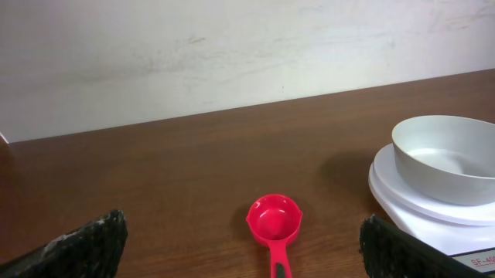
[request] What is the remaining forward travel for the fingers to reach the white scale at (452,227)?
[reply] Looks like 0.110 m.
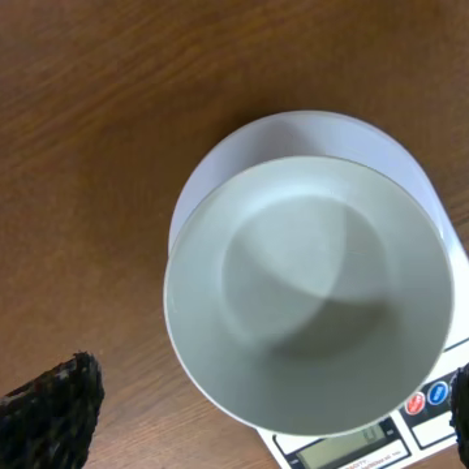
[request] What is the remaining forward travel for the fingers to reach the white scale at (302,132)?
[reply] Looks like 0.142 m.
